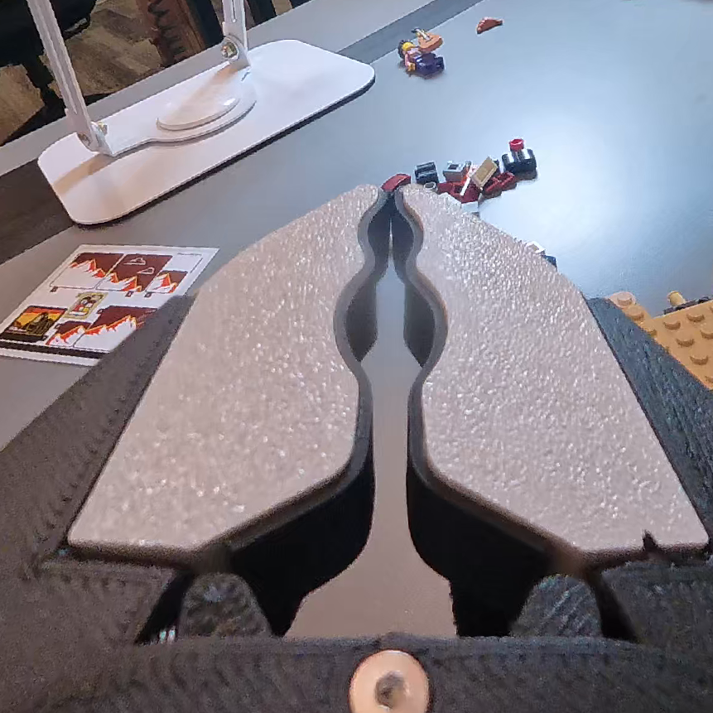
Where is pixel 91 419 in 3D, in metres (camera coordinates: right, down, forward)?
(-0.030, 0.006, 0.081)

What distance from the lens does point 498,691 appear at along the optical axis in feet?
0.180

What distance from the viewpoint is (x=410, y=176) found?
13.77 inches

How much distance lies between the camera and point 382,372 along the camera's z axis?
261mm

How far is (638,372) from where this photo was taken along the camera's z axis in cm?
8.4

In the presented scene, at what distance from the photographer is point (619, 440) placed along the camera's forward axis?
0.251 ft

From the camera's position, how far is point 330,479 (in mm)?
74

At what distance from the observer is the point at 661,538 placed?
68 mm

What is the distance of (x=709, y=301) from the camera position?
21.8 centimetres

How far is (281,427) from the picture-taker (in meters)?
0.079
